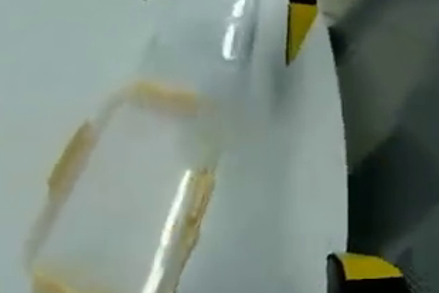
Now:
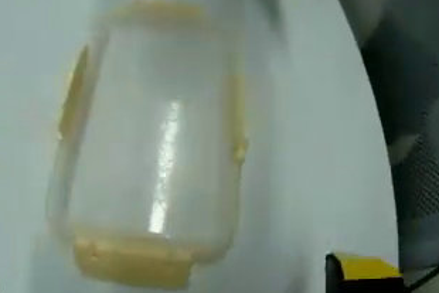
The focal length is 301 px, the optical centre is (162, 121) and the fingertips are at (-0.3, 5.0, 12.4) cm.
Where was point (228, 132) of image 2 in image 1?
[189, 218]
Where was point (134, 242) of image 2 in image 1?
[86, 290]
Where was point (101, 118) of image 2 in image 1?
[87, 182]
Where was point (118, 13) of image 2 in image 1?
[128, 90]
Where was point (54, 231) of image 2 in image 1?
[25, 266]
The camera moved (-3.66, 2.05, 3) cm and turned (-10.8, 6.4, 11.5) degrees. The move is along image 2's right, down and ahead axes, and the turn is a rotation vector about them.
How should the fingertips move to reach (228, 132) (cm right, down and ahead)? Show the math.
In image 1: (189, 218)
Lens distortion: small
Without the rotation = (189, 218) rotated by (10.8, -6.4, -11.5) degrees = (167, 155)
Shift in x = 167 - 228 = -61 px
Pixels from centre = 167 - 162 = 5 px
Depth = (focal length × move right - pixels from centre × move ahead) / shift = (301 × (-3.66) - 5 × 3) / (-61) = (-1101.66 - 15) / (-61) = -1116.66 / (-61) = 18.3 cm
Right of the camera = (x - centre x) × depth / focal length = (228 - 162) × 18.3 / 301 = 4.0 cm
Down from the camera = (y - centre y) × depth / focal length = (132 - 121) × 18.3 / 301 = 0.7 cm
Offset = (right, down, depth) - fingertips = (4.0, 0.7, 18.3) - (-0.3, 5.0, 12.4) = (4.3, -4.3, 5.9) cm
If I closed now, would that point be between the fingertips? no
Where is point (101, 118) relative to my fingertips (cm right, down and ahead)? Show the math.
In image 1: (87, 182)
Lens distortion: small
Without the rotation = (87, 182) rotated by (10.8, -6.4, -11.5) degrees = (61, 143)
Shift in x = 61 - 101 = -40 px
Pixels from centre = 61 - 162 = -101 px
Depth = (focal length × move right - pixels from centre × move ahead) / shift = (301 × (-3.66) - (-101) × 3) / (-40) = (-1101.66 - (-303)) / (-40) = -798.66 / (-40) = 20.0 cm
Right of the camera = (x - centre x) × depth / focal length = (101 - 162) × 20.0 / 301 = -4.1 cm
Down from the camera = (y - centre y) × depth / focal length = (118 - 121) × 20.0 / 301 = -0.2 cm
Offset = (right, down, depth) - fingertips = (-4.1, -0.2, 20.0) - (-0.3, 5.0, 12.4) = (-3.8, -5.2, 7.6) cm
If I closed now, would that point be between the fingertips? no
